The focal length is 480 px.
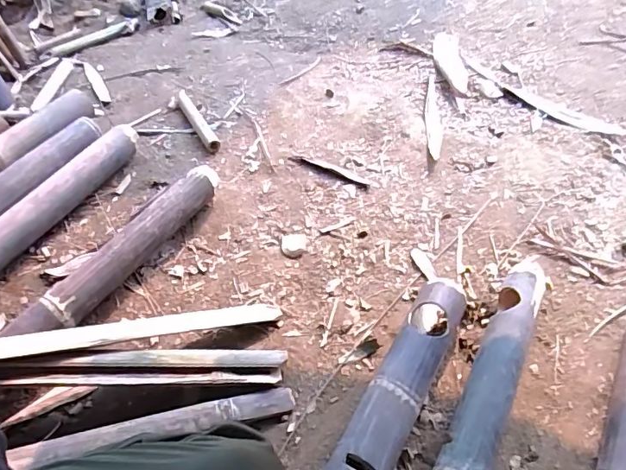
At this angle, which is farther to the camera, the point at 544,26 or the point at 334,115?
the point at 544,26

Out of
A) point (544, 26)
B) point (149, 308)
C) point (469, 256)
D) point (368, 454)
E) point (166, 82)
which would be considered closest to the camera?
point (368, 454)

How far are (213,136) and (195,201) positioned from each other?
0.208 meters

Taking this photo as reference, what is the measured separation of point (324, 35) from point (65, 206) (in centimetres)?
82.0

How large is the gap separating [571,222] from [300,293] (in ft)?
1.689

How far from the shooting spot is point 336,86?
1.123 m

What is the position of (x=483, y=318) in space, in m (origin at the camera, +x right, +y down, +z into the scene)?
(0.267, 0.131, 0.764)

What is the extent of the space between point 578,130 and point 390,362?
0.766 meters

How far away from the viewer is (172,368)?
634mm

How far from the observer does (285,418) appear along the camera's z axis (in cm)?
64.5

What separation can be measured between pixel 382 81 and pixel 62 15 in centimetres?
84.3

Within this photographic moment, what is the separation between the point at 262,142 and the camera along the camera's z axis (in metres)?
0.981

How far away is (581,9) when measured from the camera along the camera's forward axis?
1.424 metres

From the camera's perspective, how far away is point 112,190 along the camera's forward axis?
0.887 m

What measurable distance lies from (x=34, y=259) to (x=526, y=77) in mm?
1157

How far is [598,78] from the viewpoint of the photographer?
3.977 feet

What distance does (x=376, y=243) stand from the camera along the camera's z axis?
835 mm

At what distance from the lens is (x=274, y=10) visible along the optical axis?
4.441ft

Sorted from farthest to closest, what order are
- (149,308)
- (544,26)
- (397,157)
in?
(544,26)
(397,157)
(149,308)

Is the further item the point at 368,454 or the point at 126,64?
the point at 126,64

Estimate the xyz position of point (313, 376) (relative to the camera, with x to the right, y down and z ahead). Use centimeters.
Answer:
(0.1, 20.2, 68.7)

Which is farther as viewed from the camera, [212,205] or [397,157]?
[397,157]

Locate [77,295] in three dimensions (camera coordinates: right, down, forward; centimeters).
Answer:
(-34.0, 8.8, 68.3)
